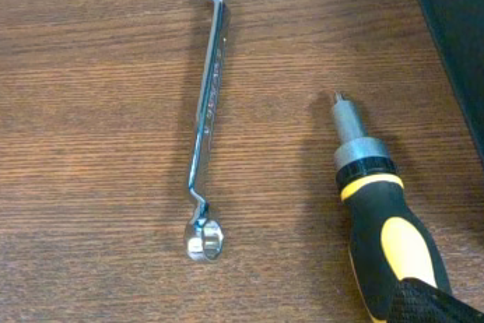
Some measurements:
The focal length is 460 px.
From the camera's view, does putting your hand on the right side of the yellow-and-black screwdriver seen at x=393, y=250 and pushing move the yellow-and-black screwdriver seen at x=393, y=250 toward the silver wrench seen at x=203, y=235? yes
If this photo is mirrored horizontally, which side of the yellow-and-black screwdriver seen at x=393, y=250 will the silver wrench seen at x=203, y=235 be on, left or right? right
